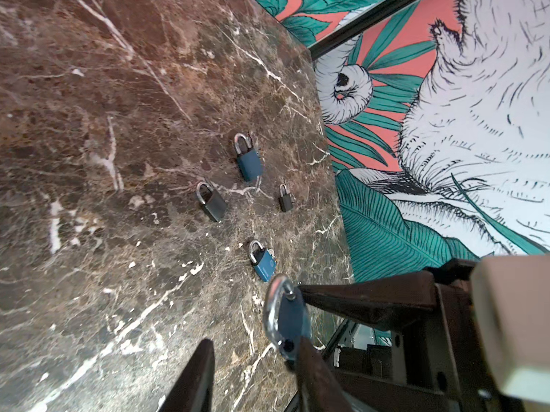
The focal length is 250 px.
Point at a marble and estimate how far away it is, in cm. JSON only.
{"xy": [80, 106], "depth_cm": 22.5}
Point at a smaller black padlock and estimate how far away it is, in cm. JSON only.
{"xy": [284, 200], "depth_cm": 46.4}
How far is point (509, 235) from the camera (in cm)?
57.4
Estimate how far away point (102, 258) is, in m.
0.220
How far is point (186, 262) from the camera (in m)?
0.288
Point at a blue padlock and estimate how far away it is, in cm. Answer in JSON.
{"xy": [248, 158], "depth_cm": 38.7}
